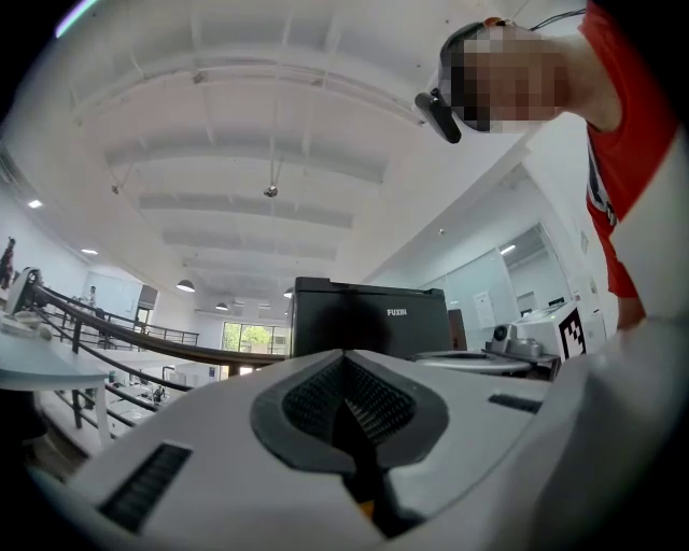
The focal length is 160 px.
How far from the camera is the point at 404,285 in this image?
4927 millimetres

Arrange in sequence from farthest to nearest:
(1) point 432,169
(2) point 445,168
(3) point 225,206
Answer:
1. (3) point 225,206
2. (1) point 432,169
3. (2) point 445,168

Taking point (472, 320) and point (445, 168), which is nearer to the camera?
point (445, 168)

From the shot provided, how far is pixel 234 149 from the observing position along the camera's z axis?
6.252 feet

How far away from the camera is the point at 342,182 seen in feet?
8.93

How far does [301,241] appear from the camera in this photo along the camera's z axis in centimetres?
442.6

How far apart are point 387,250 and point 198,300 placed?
7.40 m

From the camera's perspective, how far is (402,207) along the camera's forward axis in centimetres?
210.6

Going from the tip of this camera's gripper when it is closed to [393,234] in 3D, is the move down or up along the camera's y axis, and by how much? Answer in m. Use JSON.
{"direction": "up", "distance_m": 0.618}

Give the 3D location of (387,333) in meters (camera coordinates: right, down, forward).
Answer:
(0.090, 0.127, 0.324)

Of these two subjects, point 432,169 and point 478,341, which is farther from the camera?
point 478,341

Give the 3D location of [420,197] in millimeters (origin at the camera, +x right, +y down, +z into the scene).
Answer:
(919, -908, 1753)

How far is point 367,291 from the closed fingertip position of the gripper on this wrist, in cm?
23.8

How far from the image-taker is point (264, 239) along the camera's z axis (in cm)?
414.2

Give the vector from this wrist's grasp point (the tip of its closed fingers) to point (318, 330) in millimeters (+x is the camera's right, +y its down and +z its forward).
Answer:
(-54, 52, 171)

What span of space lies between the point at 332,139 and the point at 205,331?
24.438 feet

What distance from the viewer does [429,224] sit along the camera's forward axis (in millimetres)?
1633

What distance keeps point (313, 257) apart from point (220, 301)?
4546mm

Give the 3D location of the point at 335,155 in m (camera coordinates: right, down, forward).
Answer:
(-0.139, -1.896, 2.293)

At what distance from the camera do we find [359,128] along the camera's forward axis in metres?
1.88

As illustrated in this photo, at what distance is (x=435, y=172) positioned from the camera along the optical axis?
4.947ft

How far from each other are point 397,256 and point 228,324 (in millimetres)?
6701

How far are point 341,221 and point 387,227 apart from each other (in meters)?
1.68

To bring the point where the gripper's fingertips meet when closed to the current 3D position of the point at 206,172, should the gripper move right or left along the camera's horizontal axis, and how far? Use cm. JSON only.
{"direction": "left", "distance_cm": 257.1}

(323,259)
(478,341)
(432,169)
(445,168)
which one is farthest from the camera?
(323,259)

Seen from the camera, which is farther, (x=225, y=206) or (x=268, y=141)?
(x=225, y=206)

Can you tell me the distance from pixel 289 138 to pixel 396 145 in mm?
1653
